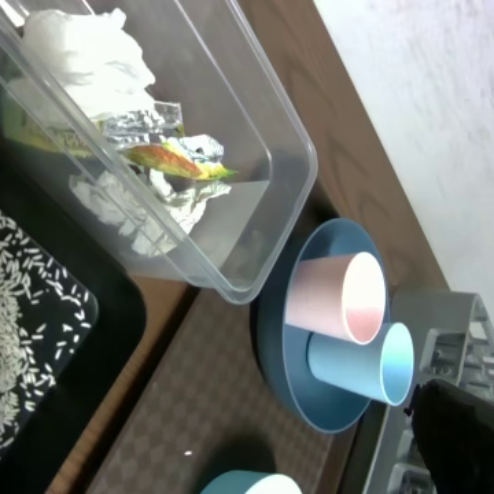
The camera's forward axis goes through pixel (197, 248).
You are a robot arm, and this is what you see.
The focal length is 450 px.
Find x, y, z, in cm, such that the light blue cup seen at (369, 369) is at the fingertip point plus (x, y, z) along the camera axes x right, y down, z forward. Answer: 15.4, 7.5, 30.2
